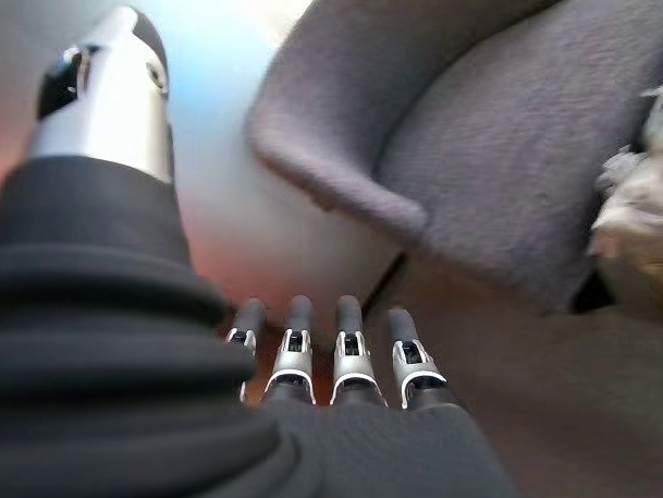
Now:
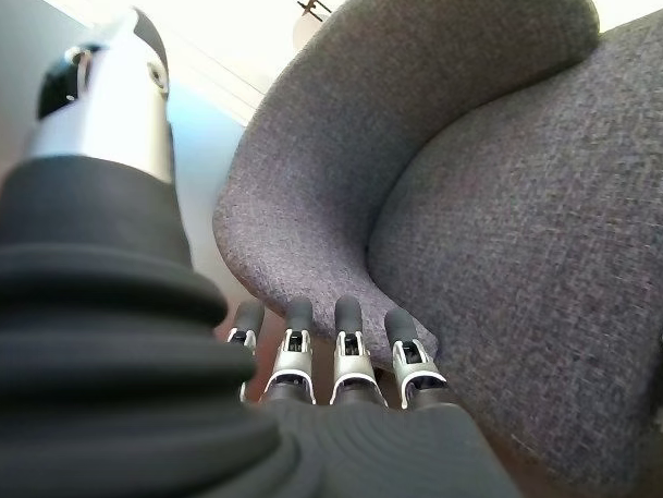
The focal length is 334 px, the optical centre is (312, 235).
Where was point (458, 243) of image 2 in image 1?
[457, 142]
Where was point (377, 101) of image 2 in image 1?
[399, 28]
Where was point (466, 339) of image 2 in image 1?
[452, 207]
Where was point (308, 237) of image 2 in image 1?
[328, 146]
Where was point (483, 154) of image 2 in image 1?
[488, 70]
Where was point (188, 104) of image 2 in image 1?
[227, 22]
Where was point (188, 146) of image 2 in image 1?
[224, 63]
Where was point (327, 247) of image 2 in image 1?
[343, 157]
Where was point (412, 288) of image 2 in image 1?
[413, 184]
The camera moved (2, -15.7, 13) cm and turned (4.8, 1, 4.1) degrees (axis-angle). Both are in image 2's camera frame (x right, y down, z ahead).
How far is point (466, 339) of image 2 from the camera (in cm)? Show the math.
Same point in image 1: (452, 207)
Lens distortion: small
Corrected for the turn = (452, 207) rotated by (-4.8, -1, -4.1) degrees = (443, 226)
Disparity in y = 226 - 339 = -113 px
Pixels from centre = 226 - 235 = -9 px
Depth = (focal length * move down - pixels from centre * move ahead) / disparity = (334 * (-15.7) - (-9) * 13) / (-113) = (-5243.8 - (-117)) / (-113) = -5126.8 / (-113) = 45.4 cm
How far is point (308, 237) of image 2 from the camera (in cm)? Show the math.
Same point in image 1: (328, 146)
Lens distortion: small
Corrected for the turn = (328, 146) rotated by (-4.8, -1, -4.1) degrees = (317, 175)
Disparity in y = 175 - 237 = -62 px
Pixels from centre = 175 - 235 = -60 px
Depth = (focal length * move down - pixels from centre * move ahead) / disparity = (334 * (-15.7) - (-60) * 13) / (-62) = (-5243.8 - (-780)) / (-62) = -4463.8 / (-62) = 72.0 cm
